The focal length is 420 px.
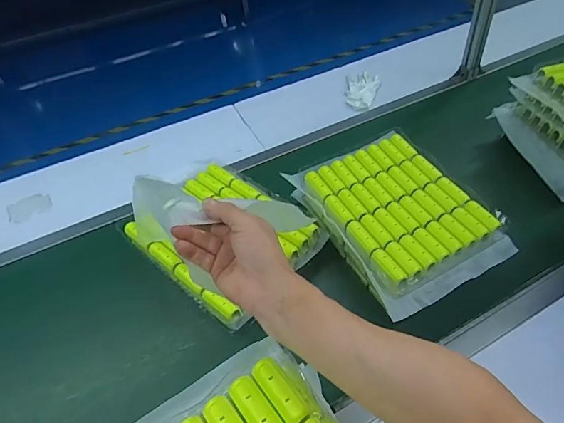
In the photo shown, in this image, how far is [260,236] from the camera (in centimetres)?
41.0

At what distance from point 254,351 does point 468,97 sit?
39.85 inches

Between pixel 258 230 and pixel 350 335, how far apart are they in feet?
0.43

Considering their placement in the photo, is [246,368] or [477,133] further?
[477,133]

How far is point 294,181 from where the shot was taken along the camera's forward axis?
899 mm

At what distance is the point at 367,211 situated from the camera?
2.671ft

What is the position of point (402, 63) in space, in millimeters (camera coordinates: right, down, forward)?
(389, -475, 1312)

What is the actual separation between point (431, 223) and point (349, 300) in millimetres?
229

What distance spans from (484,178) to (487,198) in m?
0.08

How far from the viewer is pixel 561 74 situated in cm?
93.1

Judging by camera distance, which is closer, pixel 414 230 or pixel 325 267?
pixel 414 230

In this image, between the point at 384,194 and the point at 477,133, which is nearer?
the point at 384,194

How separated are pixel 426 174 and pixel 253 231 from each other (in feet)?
1.88

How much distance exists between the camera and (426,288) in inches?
28.48

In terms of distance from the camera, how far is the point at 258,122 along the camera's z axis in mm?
1235

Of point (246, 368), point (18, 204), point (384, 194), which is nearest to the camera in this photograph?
point (246, 368)

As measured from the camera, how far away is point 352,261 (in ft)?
2.69

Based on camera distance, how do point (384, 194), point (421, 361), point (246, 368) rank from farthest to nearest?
1. point (384, 194)
2. point (246, 368)
3. point (421, 361)

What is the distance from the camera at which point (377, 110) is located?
1.23 meters

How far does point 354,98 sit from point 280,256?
94.6cm

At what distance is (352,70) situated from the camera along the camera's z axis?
4.352 feet

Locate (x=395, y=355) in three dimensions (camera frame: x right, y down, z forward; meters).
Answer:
(0.101, 0.128, 0.362)

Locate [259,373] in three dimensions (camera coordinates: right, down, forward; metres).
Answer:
(-0.024, 0.178, 0.461)
